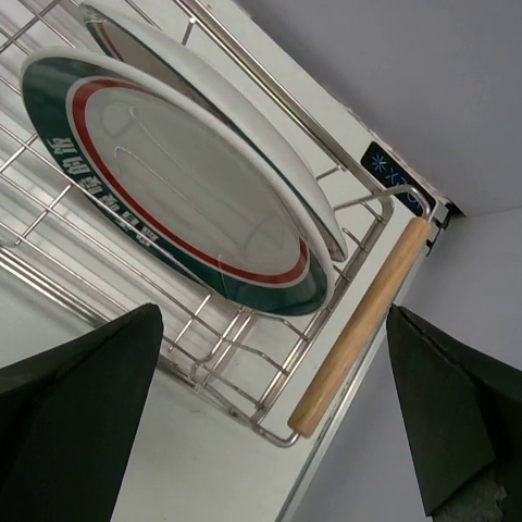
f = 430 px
As viewed by the camera, the gripper fingers sit, relative to the plate at 152,157, on the right.
Going from the plate at 152,157 to the dish rack at 12,206 in camera left/right, up/down and forward/back terms: 12 centimeters left, 2 centimeters down and 6 centimeters forward.
